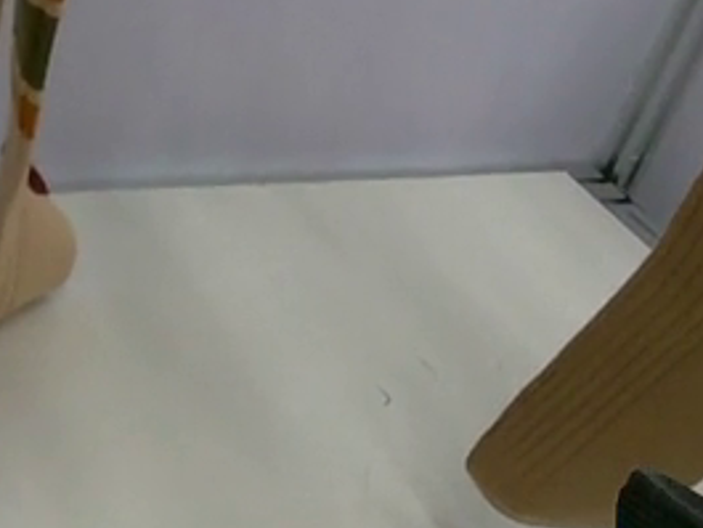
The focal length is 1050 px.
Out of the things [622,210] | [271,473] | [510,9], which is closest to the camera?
[271,473]

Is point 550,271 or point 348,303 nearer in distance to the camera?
point 348,303

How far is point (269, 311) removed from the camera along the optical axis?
56.9 cm

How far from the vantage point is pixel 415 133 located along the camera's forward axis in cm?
76.6

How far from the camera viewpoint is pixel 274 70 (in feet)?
2.21

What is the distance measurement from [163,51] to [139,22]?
25 mm

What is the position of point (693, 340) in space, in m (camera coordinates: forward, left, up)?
(0.372, -0.121, -0.028)

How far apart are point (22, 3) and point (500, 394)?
313 mm

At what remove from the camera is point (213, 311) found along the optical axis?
55.4cm

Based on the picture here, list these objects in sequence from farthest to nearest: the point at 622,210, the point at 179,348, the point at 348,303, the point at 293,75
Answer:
the point at 622,210 → the point at 293,75 → the point at 348,303 → the point at 179,348

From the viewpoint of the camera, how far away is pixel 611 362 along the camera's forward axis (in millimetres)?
390

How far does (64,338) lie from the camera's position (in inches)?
19.77

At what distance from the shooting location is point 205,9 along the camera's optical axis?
2.045 ft

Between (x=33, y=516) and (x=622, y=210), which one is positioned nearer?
(x=33, y=516)

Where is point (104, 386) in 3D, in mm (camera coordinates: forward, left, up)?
(484, 116, -58)

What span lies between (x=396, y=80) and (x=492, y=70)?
8.2cm

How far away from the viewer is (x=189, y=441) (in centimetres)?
46.8

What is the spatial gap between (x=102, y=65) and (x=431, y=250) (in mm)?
228

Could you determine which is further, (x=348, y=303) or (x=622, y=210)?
(x=622, y=210)

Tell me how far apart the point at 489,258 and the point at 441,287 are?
0.06 metres

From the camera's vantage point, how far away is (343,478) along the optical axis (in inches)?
18.75

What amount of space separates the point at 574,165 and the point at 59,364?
52.3 centimetres

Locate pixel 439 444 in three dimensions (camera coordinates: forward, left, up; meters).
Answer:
(0.517, -0.044, -0.091)
